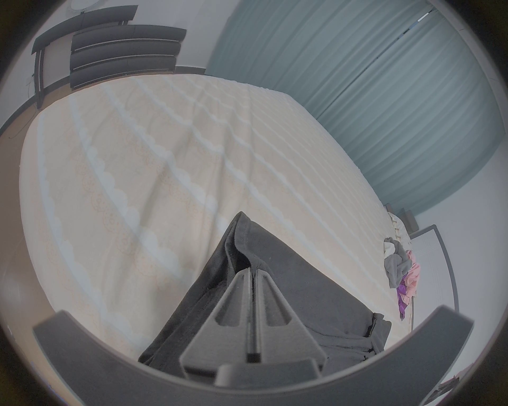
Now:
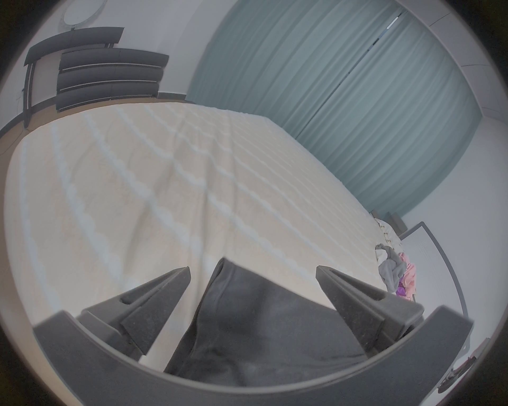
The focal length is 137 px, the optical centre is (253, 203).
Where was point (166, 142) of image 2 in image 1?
[186, 110]
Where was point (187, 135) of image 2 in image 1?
[206, 105]
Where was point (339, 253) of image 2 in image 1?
[347, 236]
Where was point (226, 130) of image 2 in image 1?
[245, 103]
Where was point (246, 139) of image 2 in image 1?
[266, 113]
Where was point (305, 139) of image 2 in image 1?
[326, 122]
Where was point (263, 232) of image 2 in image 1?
[276, 202]
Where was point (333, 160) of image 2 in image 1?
[353, 146]
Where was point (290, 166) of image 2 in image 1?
[308, 145]
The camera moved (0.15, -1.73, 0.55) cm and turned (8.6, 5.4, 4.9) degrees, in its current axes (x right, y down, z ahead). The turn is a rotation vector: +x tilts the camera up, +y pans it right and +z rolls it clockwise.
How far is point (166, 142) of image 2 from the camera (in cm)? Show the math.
Same point in image 1: (186, 110)
Lens distortion: too large to triangulate
Estimated depth: about 23.1 cm
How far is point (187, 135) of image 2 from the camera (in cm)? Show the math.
Same point in image 1: (206, 105)
Lens distortion: too large to triangulate
Estimated depth: about 28.3 cm
